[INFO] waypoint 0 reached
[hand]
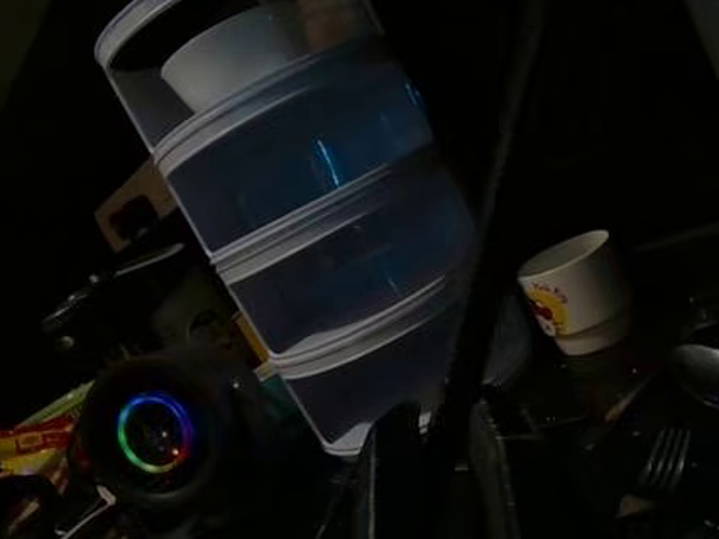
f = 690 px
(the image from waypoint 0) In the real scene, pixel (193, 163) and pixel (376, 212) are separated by 15.0 centimetres, point to point.
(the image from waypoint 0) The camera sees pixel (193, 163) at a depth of 55.2 centimetres.
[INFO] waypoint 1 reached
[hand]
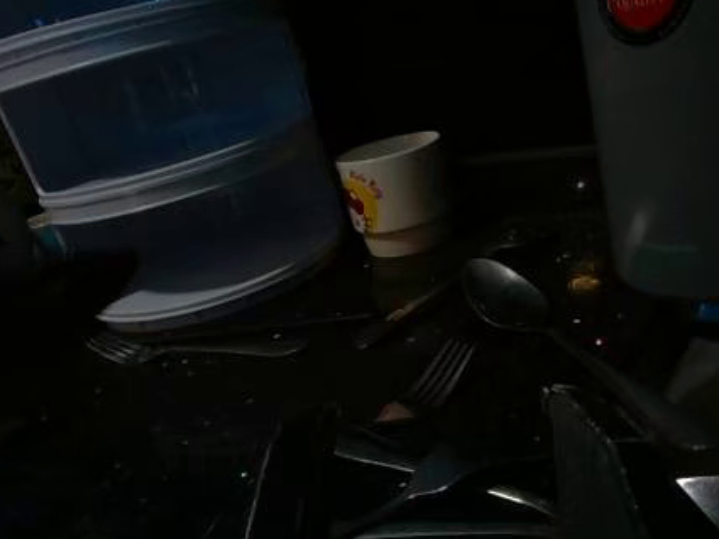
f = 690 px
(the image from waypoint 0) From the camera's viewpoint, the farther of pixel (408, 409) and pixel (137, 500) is pixel (137, 500).
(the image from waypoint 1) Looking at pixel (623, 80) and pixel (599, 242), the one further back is pixel (599, 242).
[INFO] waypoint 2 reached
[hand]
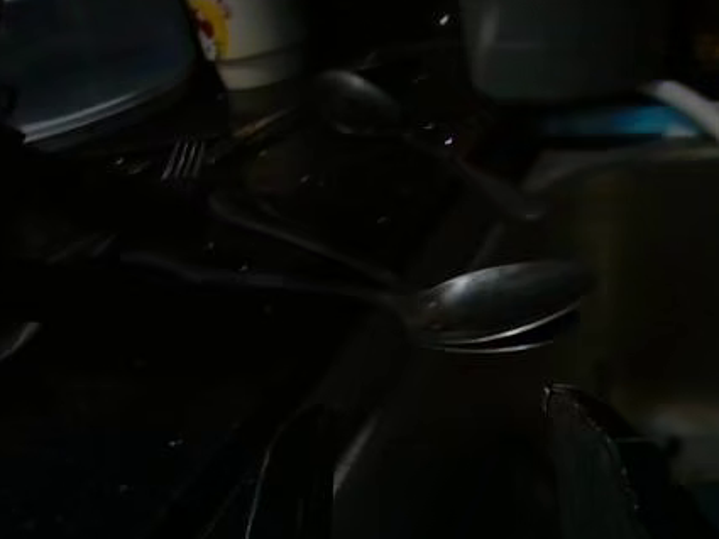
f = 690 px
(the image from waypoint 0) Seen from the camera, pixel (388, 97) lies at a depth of 58.9 centimetres.
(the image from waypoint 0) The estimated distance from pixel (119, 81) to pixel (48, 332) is 30.8 centimetres.
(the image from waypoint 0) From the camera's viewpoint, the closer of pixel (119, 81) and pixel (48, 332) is pixel (119, 81).
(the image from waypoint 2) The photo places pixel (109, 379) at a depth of 22.7 centimetres.
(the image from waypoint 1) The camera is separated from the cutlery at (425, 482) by 26.1 centimetres.
